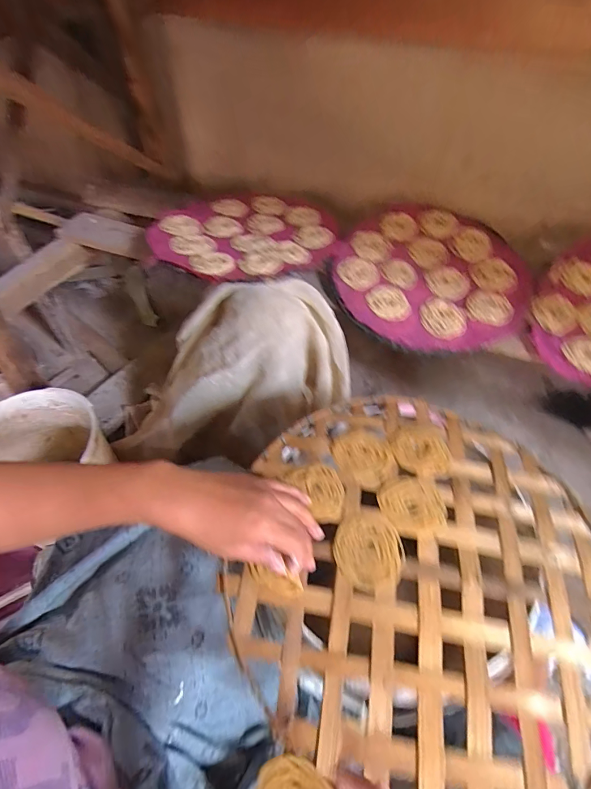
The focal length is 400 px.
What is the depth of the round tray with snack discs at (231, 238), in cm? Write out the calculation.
Opposite edges: (147, 243), (338, 234)
Real span ~ 37.9 cm
Span in pixels = sqrt((338 - 147)**2 + (243 - 234)**2) = 191 px
Depth = focal length * real span / span in pixels = 400 * 37.9 / 191 = 79.4 cm
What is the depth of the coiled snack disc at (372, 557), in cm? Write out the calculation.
Opposite edges: (368, 512), (368, 593)
Real span ~ 8.2 cm
Span in pixels = 593 - 512 = 81 px
Depth = focal length * real span / span in pixels = 400 * 8.2 / 81 = 40.5 cm
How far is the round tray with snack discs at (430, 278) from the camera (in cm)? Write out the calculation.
Opposite edges: (331, 278), (531, 278)
Real span ~ 37.3 cm
Span in pixels = 531 - 331 = 200 px
Depth = focal length * real span / span in pixels = 400 * 37.3 / 200 = 74.6 cm
